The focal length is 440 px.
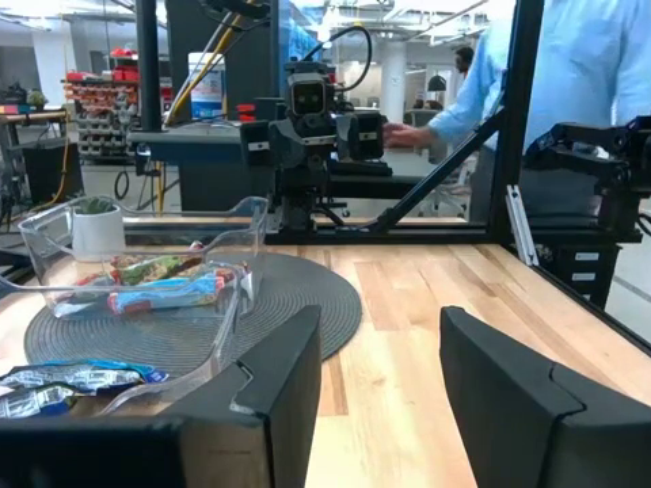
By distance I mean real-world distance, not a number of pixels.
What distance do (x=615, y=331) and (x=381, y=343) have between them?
0.250m

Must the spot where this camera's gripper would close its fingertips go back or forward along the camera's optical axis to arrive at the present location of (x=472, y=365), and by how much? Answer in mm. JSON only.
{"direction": "back", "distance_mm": 26}

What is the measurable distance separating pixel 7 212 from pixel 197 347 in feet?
12.400

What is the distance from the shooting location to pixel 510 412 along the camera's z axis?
69mm

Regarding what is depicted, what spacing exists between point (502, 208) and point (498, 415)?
0.711 m

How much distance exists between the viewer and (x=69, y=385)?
1.063ft

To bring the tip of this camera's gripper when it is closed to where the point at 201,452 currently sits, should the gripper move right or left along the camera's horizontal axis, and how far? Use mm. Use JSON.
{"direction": "left", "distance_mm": 25}

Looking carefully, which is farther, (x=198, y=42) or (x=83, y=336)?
(x=198, y=42)

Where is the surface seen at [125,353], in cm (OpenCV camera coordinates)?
(-17.4, 9.5, 38.5)

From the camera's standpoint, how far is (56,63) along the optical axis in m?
3.891

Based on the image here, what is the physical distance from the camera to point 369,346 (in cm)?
42.3

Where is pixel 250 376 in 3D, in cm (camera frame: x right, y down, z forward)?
(-1.2, 2.1, 6.9)

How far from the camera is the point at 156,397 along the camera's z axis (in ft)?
1.081

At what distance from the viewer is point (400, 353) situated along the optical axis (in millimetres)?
410

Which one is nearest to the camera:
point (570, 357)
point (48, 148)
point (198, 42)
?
point (570, 357)

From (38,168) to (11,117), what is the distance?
1.380 ft

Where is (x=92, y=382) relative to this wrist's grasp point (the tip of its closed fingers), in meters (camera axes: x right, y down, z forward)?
(-0.186, 0.083, 0.218)

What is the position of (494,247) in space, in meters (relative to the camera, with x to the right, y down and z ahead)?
(0.260, 0.005, 0.666)

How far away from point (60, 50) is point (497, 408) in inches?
188.37

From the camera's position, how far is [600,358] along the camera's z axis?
1.300 feet

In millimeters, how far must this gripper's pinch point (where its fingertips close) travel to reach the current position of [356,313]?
375

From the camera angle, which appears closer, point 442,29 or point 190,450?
point 190,450

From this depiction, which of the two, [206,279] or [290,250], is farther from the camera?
[290,250]

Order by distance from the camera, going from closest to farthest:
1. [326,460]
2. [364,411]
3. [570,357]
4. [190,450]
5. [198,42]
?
[190,450]
[326,460]
[364,411]
[570,357]
[198,42]

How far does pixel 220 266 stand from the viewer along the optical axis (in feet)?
1.670

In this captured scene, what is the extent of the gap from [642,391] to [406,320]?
216 mm

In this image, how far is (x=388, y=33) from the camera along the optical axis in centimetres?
383.9
